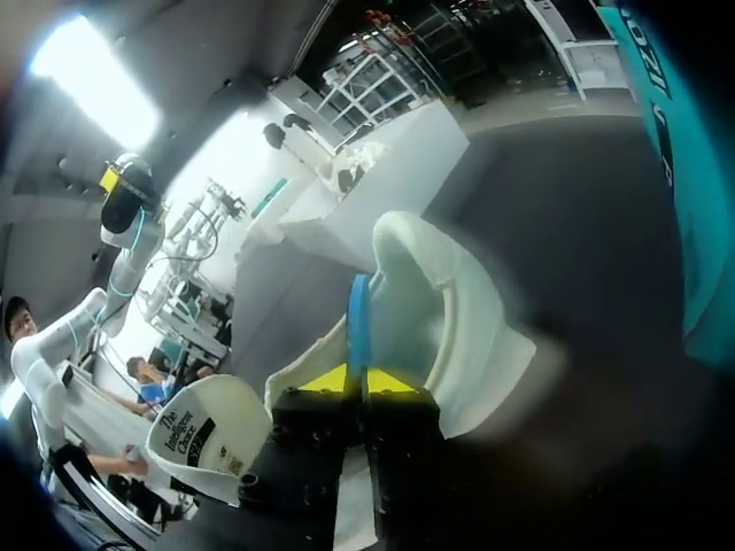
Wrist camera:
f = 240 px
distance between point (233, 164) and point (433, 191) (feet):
15
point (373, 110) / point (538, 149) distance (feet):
13
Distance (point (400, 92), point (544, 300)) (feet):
13
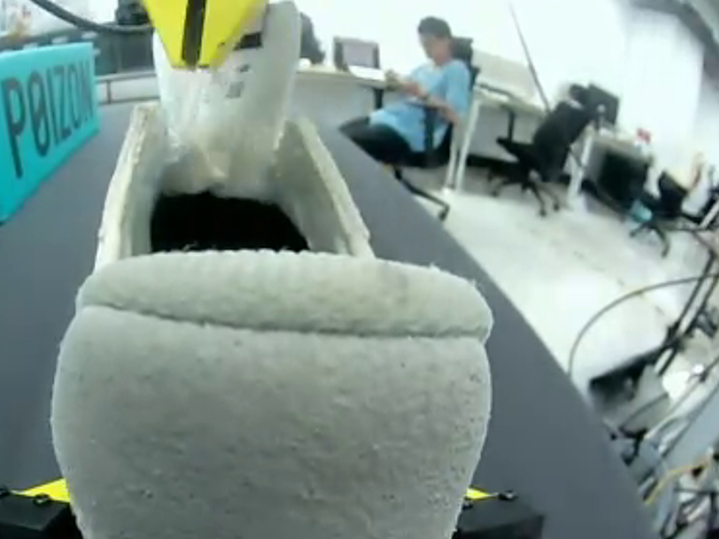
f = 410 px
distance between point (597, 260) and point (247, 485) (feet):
10
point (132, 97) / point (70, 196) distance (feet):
9
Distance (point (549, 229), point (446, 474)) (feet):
10
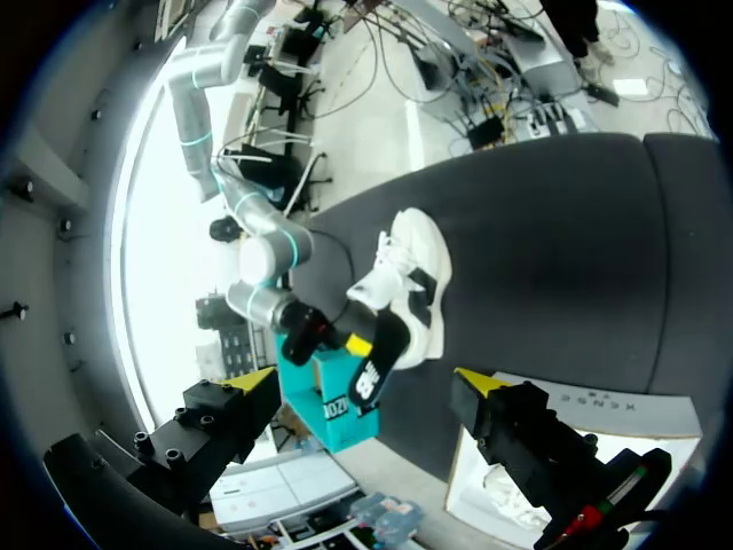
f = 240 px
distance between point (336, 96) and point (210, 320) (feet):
10
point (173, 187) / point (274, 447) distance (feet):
13
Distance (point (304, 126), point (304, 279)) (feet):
10
